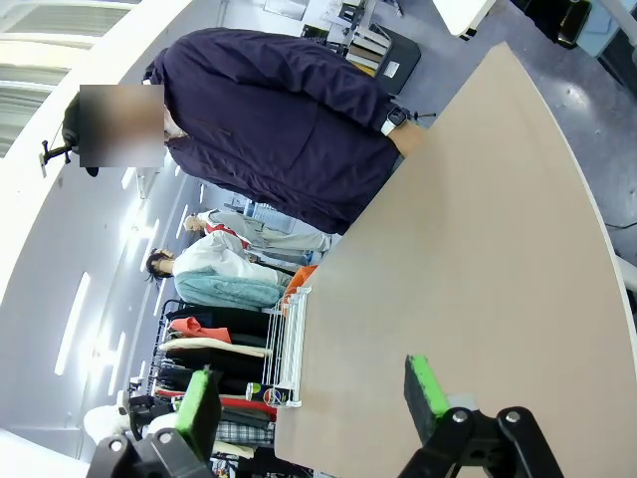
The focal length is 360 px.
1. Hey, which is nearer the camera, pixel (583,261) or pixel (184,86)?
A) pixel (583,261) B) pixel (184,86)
A
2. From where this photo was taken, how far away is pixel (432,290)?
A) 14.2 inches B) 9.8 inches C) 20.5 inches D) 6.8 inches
C
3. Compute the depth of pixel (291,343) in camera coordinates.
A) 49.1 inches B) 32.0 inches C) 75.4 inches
A
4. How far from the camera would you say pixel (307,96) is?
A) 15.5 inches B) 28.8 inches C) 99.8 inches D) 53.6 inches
B
